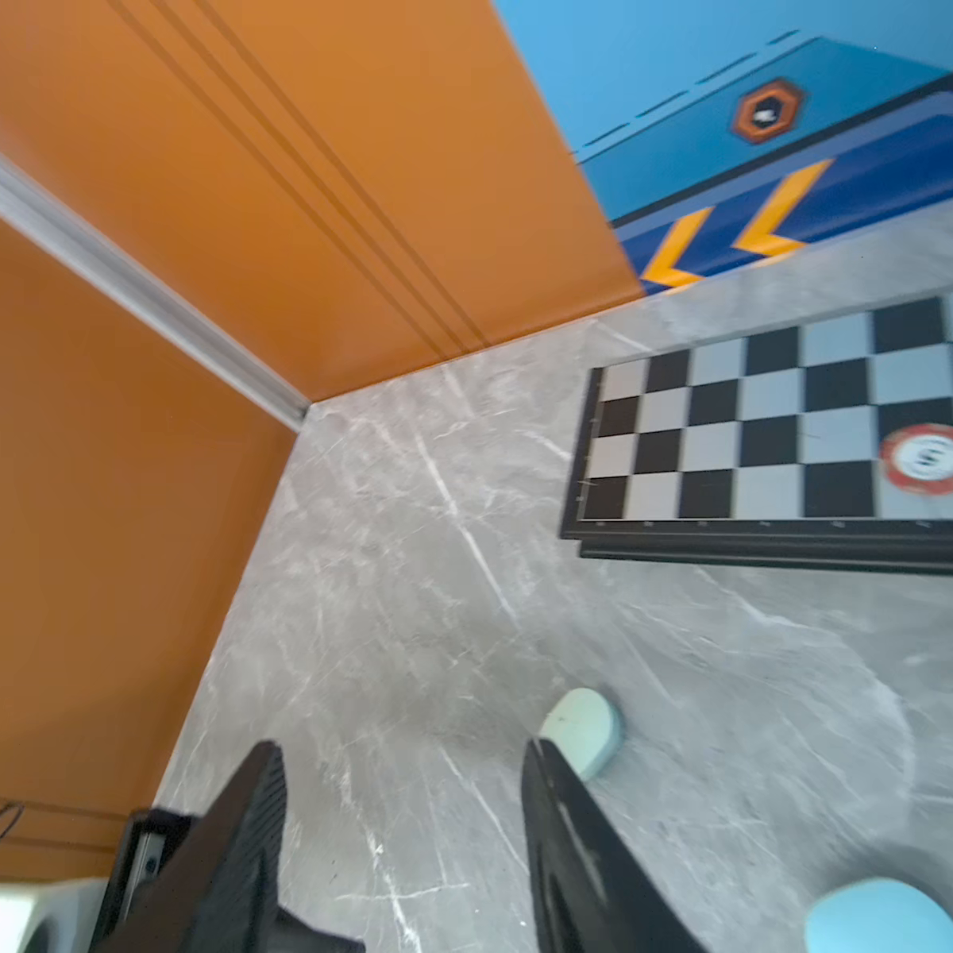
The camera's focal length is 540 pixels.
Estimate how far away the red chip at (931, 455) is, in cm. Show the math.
Real span ≈ 3.9 cm
Edges: (931, 424), (931, 495)
Span in the image = 495 - 424 = 71 px
Distance from the camera = focal length * real span / span in the image = 540 * 3.9 / 71 = 29.7 cm
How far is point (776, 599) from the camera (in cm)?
34.3
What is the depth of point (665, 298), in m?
0.523
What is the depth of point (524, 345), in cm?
62.9
